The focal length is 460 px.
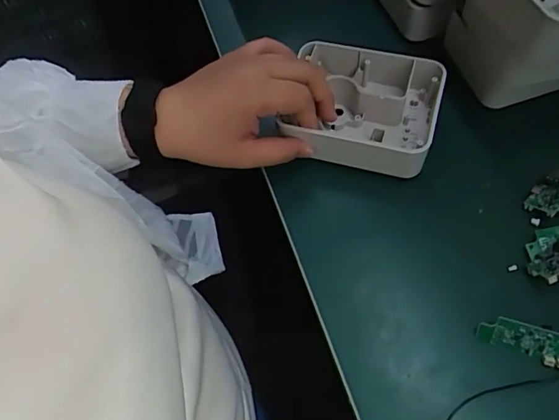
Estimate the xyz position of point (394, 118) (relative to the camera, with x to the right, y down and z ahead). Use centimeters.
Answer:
(10.0, -8.0, 40.4)

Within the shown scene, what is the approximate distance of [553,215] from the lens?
359 millimetres

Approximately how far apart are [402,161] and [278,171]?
0.113 m

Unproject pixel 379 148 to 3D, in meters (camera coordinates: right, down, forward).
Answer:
(0.079, -0.048, 0.365)

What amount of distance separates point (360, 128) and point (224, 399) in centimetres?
25.1

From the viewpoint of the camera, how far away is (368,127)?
1.360 feet

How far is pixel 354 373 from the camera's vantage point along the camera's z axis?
327 millimetres

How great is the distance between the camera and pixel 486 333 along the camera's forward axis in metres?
0.327

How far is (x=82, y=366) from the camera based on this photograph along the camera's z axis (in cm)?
20.1

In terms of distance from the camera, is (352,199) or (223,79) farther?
(352,199)

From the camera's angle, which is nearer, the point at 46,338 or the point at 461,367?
the point at 46,338

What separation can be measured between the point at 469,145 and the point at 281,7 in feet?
1.001

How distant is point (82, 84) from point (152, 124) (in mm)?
75

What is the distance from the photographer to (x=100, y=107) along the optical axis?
13.83 inches

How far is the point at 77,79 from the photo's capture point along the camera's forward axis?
0.372 m

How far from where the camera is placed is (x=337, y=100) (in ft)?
1.383

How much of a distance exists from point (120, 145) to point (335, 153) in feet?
0.563

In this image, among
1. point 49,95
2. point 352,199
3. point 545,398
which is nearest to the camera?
point 545,398

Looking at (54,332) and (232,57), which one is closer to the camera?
(54,332)

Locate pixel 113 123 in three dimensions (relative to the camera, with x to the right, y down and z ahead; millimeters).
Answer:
(-124, -65, 346)

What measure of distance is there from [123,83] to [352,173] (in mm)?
204

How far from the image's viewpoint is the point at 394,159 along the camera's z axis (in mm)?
367

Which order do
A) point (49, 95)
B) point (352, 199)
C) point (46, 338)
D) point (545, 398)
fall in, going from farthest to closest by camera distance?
point (352, 199) → point (49, 95) → point (545, 398) → point (46, 338)
